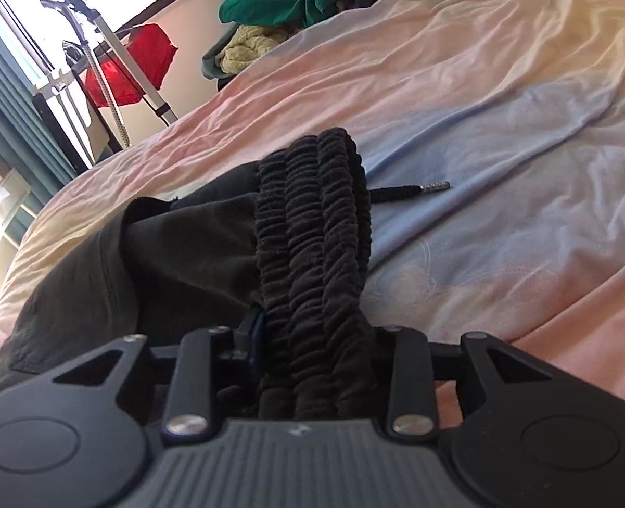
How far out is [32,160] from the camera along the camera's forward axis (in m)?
1.652

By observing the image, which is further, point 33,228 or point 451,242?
point 33,228

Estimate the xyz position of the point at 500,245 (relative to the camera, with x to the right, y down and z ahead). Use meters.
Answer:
(0.121, -0.004, 0.230)

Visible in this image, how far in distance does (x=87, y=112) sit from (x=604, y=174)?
147.6cm

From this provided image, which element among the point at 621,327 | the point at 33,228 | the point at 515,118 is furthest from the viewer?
the point at 33,228

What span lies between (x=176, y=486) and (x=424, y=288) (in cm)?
21.2

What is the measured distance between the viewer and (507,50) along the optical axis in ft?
1.226

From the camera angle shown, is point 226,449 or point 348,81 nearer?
point 226,449

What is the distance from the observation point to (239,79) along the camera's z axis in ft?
2.035

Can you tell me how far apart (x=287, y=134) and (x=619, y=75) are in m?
0.398

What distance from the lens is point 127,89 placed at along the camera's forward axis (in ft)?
4.172

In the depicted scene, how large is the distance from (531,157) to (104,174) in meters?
0.701

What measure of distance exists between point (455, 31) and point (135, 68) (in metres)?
1.045

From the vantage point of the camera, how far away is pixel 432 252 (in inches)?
9.83

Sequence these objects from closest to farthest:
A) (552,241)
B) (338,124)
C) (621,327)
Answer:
(621,327), (552,241), (338,124)

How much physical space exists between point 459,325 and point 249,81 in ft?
1.821

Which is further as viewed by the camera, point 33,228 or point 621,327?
point 33,228

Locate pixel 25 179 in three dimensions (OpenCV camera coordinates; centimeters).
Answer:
(-156.3, -37.5, 166.7)

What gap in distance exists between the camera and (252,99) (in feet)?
1.868

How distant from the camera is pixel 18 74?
1.349m

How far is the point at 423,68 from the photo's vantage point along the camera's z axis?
1.436ft

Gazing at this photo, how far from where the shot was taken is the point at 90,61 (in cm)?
105.6

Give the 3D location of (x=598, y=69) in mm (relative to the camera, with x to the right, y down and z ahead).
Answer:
(298, -182, 286)
